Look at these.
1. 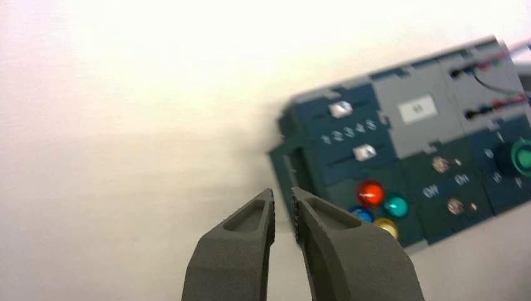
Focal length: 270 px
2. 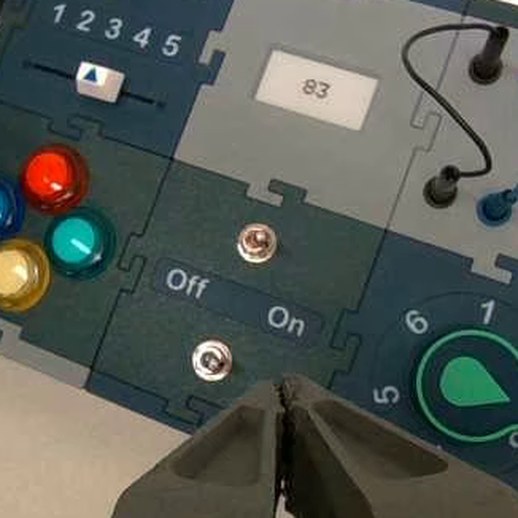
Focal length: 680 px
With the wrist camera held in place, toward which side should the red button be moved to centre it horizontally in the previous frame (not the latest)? Left.
